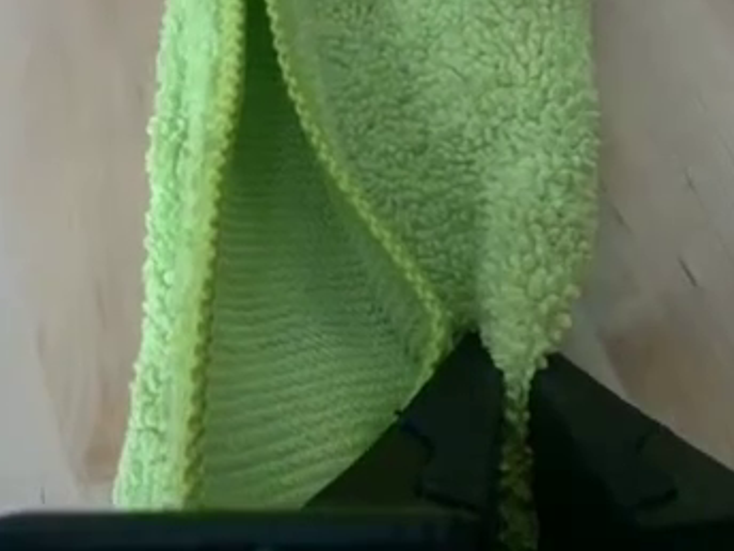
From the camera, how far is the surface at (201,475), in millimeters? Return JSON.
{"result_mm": 104}

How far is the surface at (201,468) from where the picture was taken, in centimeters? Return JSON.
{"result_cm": 10.4}

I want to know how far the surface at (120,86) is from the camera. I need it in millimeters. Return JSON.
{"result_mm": 129}

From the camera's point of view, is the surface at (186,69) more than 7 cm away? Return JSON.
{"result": true}

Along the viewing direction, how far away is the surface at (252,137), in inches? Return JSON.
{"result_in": 4.5}

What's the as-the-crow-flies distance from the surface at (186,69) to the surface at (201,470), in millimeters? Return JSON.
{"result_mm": 63}

